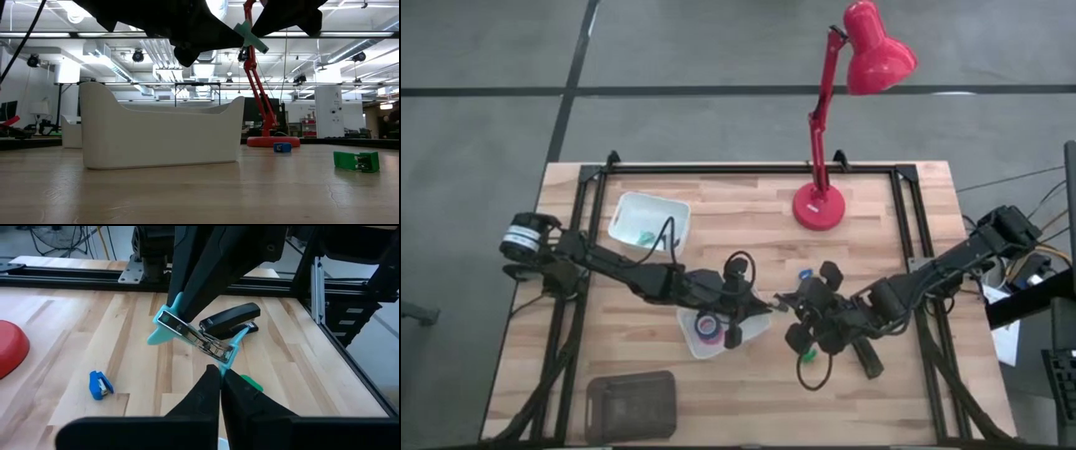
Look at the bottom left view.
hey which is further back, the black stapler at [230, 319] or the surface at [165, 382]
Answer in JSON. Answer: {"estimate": "black stapler at [230, 319]"}
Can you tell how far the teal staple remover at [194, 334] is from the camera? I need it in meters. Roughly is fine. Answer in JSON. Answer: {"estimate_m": 0.11}
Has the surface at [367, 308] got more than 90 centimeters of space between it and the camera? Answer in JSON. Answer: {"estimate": false}
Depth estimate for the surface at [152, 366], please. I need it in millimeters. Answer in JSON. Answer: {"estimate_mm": 323}
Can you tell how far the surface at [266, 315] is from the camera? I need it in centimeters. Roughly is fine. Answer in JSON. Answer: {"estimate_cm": 46}
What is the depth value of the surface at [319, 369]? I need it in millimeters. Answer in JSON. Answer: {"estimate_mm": 345}
